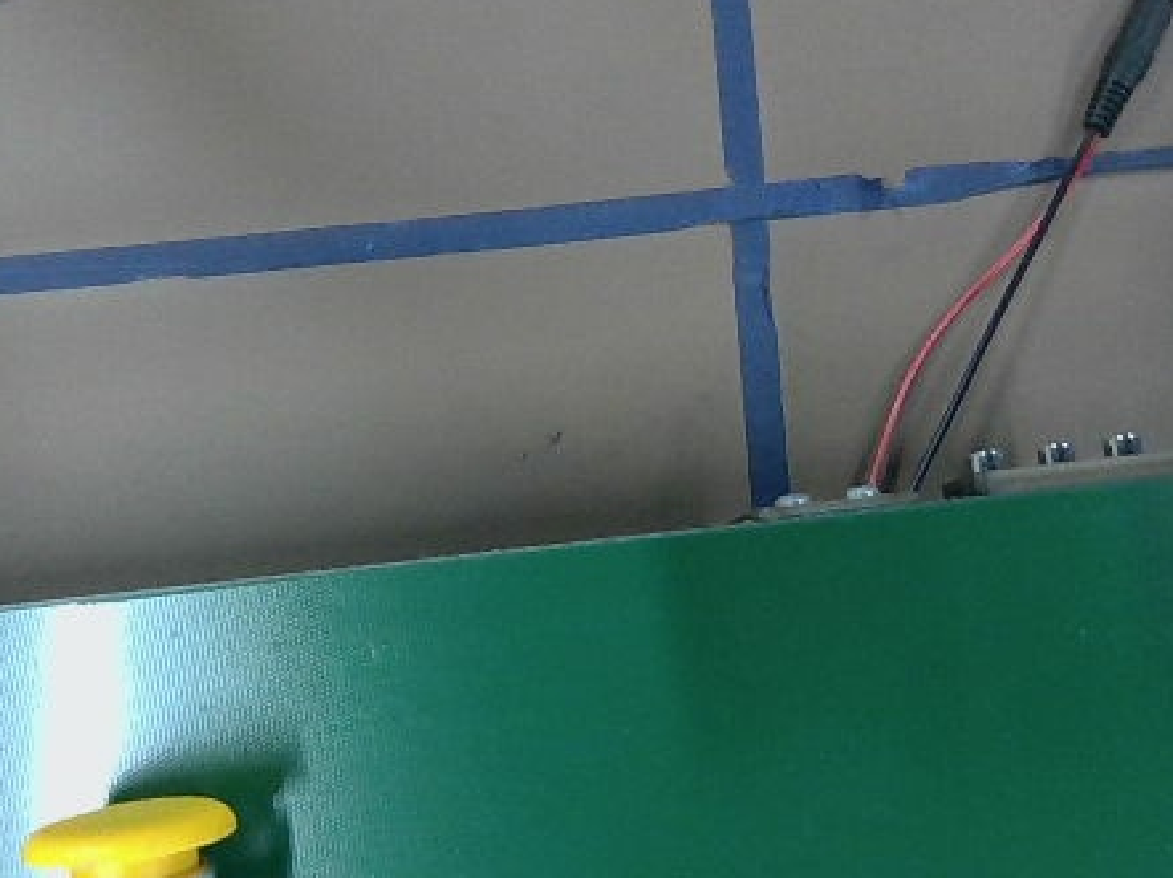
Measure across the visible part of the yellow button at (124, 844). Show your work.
True size ≈ 4.1 cm
Endpoints: (25, 859), (235, 829)
Size in pixels = √((235 - 25)² + (859 - 829)²) = 212 px
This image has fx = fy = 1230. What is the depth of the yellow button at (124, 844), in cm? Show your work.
Distance = focal length × true size / size in pixels = 1230 × 4.1 / 212 = 23.8 cm
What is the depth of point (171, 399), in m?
0.331
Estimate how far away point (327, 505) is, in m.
0.328
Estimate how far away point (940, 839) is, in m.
0.251
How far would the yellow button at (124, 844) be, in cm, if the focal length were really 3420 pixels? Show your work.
Distance = focal length × true size / size in pixels = 3420 × 4.1 / 212 = 66.1 cm
